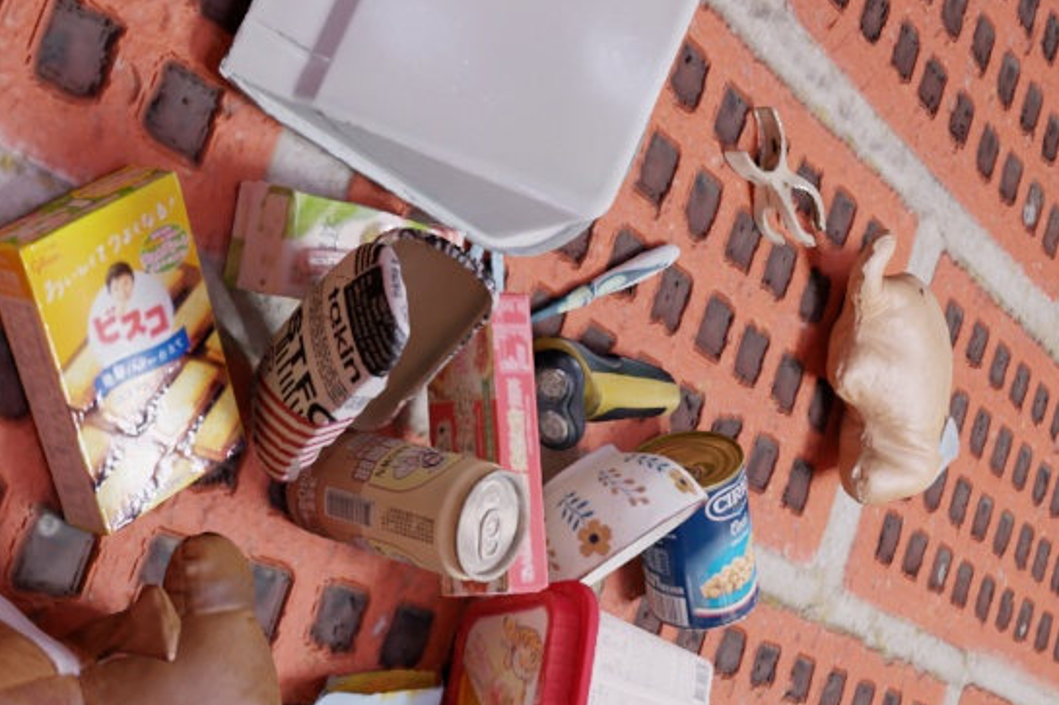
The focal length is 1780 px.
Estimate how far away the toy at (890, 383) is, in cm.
133.5
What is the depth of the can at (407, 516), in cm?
88.0
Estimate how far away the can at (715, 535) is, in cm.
115.3
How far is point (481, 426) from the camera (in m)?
0.912
